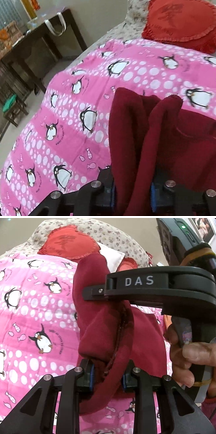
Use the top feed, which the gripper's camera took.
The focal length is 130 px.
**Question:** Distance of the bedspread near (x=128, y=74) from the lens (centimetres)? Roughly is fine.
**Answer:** Depth: 28 centimetres.

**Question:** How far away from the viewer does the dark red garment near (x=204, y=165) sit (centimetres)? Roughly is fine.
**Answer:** Close to 12 centimetres.

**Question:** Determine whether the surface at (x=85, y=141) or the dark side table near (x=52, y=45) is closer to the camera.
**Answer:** The surface at (x=85, y=141) is closer to the camera.

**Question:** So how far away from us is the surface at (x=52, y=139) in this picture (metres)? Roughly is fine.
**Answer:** Close to 0.30 metres.

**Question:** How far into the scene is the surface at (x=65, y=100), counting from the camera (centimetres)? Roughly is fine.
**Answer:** Roughly 35 centimetres from the viewpoint.

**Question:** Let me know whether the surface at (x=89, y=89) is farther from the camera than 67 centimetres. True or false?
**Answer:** false

